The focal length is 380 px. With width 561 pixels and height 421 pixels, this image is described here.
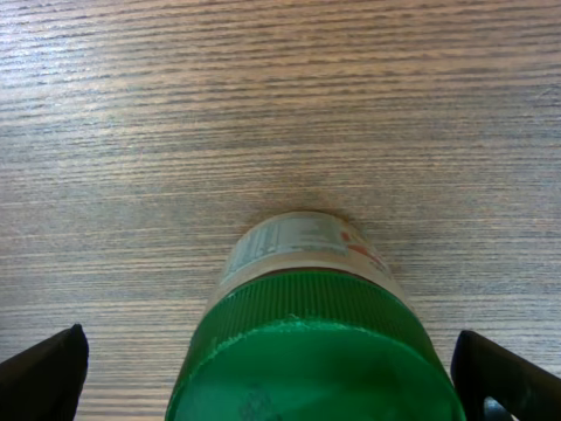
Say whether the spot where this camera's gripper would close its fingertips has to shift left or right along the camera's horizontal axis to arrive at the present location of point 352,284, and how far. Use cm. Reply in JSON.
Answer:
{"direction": "right", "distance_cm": 2.0}

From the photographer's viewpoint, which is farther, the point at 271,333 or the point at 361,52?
the point at 361,52

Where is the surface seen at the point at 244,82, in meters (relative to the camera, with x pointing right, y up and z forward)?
(-0.013, 0.048, 0.142)

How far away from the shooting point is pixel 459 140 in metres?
0.144

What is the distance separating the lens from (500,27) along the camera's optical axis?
0.134m

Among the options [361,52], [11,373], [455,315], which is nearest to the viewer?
[11,373]

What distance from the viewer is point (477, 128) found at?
143 millimetres

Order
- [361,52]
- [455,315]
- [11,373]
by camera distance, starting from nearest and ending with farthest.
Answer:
1. [11,373]
2. [361,52]
3. [455,315]

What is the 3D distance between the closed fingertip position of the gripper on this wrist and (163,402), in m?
0.117

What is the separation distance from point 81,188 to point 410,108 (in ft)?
0.444

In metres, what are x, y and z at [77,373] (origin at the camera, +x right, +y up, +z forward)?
(-0.049, -0.040, 0.090)

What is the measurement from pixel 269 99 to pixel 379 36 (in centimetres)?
4.5

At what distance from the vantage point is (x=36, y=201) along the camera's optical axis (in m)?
0.157

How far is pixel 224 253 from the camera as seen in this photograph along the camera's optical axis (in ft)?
0.524

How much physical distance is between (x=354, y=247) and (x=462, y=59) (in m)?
0.079

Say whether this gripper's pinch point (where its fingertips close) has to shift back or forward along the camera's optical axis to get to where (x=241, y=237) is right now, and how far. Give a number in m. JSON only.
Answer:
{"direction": "forward", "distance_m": 0.054}

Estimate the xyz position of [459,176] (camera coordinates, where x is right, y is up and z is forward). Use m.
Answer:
(0.069, 0.013, 0.147)

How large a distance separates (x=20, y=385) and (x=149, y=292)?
0.319ft

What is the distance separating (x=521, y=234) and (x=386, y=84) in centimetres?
8.1

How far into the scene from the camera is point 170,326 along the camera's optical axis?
17.0cm

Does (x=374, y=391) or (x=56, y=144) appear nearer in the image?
(x=374, y=391)

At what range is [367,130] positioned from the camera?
0.474ft

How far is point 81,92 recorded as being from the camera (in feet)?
0.476

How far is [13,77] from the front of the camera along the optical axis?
14.4 cm

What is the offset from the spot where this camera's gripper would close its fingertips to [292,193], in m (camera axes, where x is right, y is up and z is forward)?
(0.008, 0.041, 0.057)

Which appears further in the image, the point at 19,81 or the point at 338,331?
the point at 19,81
